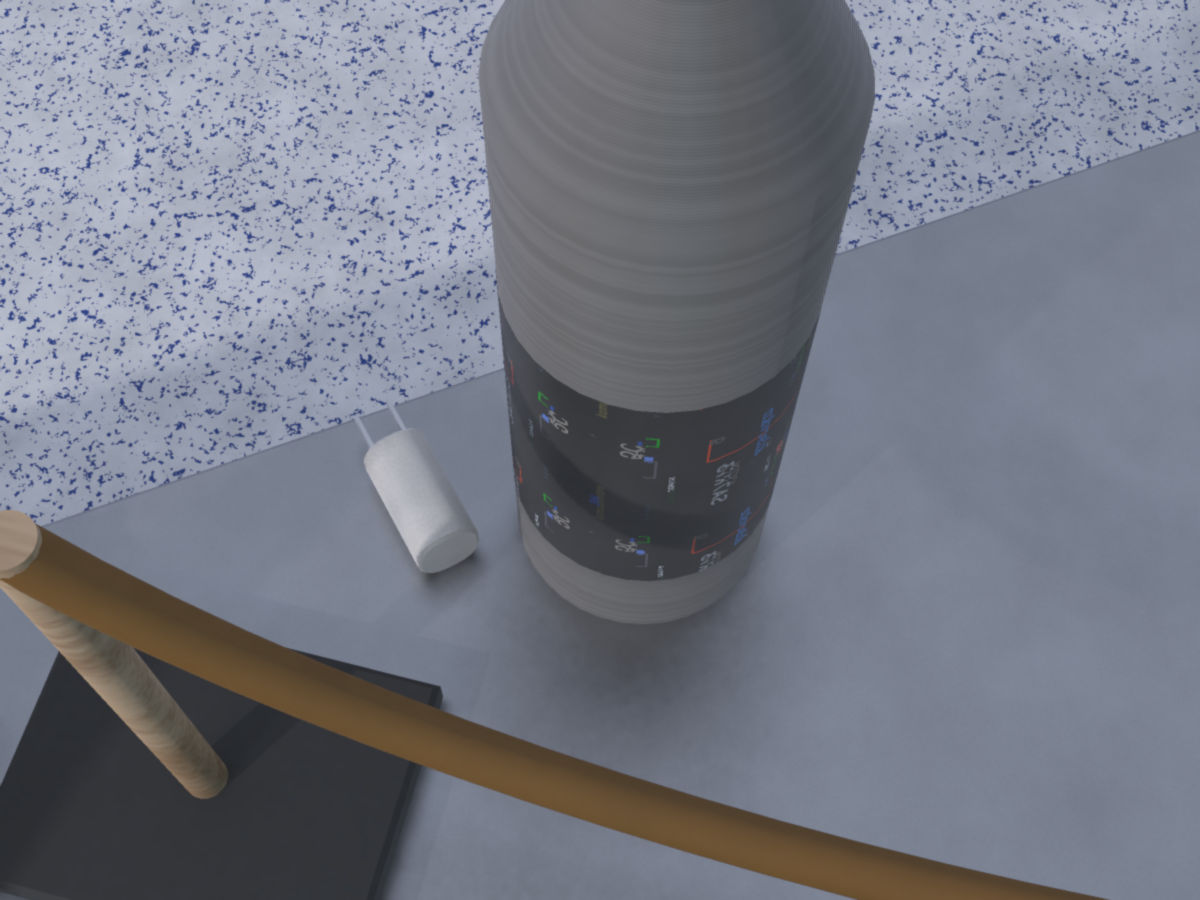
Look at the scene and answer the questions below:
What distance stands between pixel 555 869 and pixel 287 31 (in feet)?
3.771

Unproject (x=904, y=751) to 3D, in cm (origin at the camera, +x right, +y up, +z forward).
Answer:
(10.1, -10.0, 50.9)

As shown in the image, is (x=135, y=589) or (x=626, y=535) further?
(x=626, y=535)

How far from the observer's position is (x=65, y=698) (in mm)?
498

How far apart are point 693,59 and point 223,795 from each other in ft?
0.974

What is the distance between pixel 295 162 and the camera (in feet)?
4.585

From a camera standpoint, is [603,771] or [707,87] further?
[603,771]

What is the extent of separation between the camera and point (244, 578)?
0.534m

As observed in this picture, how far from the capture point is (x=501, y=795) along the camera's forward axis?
0.501 m

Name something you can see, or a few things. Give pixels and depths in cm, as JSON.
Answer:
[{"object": "charger", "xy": [419, 497], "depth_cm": 52.0}]

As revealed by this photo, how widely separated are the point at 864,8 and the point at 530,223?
4.065ft

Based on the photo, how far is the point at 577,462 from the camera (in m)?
0.428

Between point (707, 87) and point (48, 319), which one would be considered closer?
point (707, 87)

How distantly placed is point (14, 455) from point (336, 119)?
423 millimetres

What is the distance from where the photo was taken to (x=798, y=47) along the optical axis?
1.003 feet

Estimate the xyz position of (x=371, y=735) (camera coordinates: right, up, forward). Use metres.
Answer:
(-0.054, -0.067, 0.361)

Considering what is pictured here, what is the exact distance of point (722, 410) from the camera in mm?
394

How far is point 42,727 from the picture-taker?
0.494 metres
